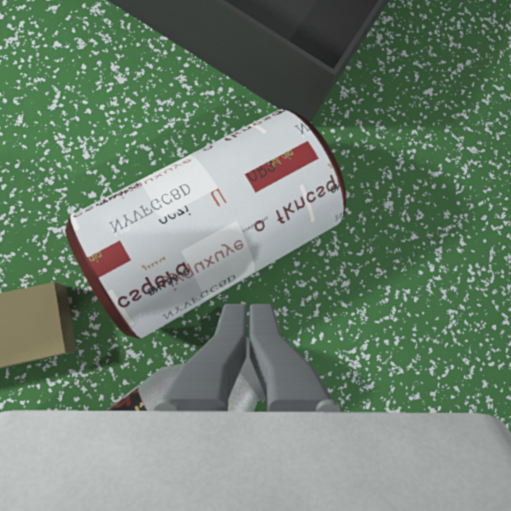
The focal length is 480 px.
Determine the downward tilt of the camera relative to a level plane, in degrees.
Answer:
79°
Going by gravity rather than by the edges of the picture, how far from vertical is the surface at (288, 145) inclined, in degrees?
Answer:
77°
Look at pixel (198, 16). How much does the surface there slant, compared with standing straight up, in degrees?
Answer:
0°
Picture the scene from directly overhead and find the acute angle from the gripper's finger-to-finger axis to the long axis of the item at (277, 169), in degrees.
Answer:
31°
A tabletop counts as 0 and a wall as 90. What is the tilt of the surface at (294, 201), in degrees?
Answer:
28°
